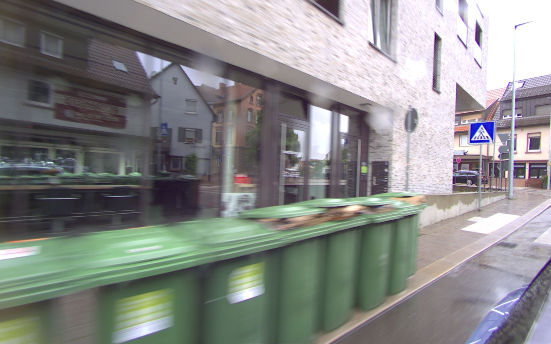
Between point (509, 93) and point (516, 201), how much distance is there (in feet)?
101

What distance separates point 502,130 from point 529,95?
421 centimetres

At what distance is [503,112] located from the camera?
3322 centimetres

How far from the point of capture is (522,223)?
7785mm

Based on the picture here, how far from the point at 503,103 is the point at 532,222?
35.0 metres

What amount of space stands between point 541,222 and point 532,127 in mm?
29882

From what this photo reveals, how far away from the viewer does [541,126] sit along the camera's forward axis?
1153 inches

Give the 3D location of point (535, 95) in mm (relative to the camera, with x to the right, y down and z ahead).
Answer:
(28081, -7452, 30306)

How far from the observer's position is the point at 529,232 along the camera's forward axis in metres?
6.87

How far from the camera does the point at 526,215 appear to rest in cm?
829

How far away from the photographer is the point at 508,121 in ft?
107

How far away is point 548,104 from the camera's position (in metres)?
29.4

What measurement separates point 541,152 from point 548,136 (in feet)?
5.33

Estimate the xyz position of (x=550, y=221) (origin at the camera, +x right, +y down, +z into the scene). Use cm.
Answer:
(807, 146, 825)

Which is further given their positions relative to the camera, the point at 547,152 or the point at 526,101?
the point at 526,101

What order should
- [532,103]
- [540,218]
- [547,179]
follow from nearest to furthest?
[540,218]
[547,179]
[532,103]

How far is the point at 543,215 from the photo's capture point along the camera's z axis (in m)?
9.10

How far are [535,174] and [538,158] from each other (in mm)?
1646

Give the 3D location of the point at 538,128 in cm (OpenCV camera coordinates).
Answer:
(2762, -405, 2951)

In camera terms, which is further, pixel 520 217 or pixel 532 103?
pixel 532 103

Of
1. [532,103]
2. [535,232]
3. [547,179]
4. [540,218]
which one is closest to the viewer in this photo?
[535,232]

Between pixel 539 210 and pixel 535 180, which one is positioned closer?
pixel 539 210

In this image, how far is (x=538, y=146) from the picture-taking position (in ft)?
108
